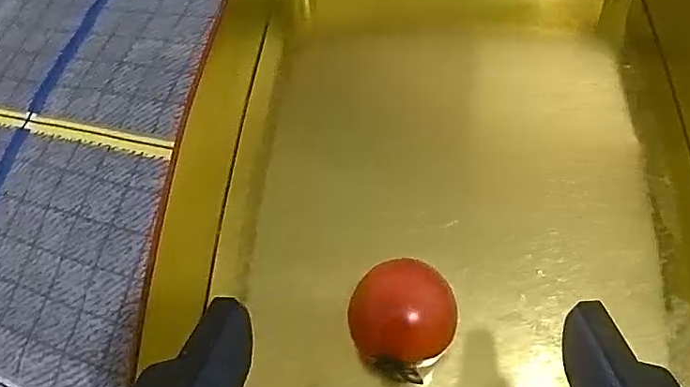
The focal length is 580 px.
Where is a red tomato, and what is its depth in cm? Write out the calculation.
Position in the image: (404, 315)
Edge pixels: (347, 311), (456, 311)
Span in the image = 456 - 347 = 109 px
True span ~ 3.0 cm
Distance from the camera = focal length * true span / span in the image = 580 * 3.0 / 109 = 16.0 cm
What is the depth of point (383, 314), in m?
0.150
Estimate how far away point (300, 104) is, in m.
0.222
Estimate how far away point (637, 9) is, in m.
0.253
